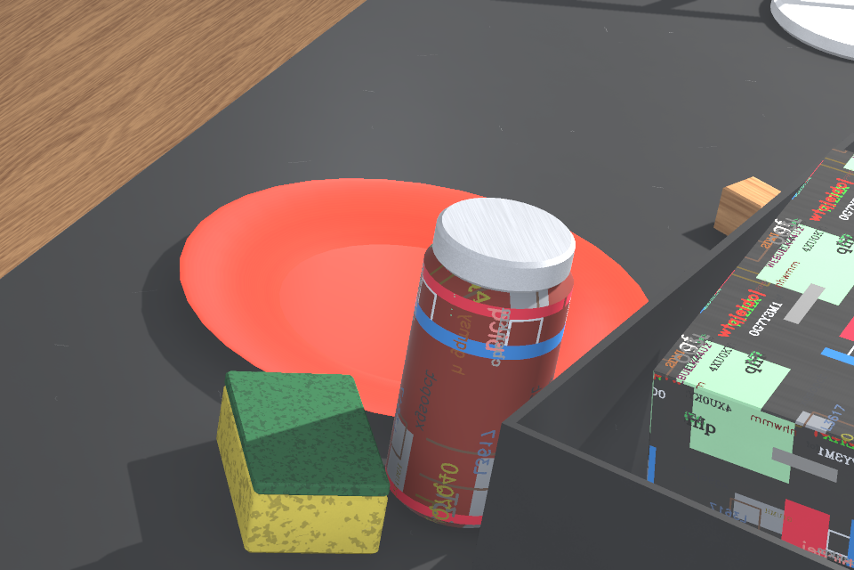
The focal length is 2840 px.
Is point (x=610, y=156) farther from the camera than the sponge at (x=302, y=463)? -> Yes.
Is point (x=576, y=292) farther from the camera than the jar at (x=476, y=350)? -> Yes.
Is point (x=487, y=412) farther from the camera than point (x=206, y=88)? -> No.
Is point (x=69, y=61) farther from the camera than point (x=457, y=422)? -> Yes.
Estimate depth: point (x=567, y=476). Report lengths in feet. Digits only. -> 4
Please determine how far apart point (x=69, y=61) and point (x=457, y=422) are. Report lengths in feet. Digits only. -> 6
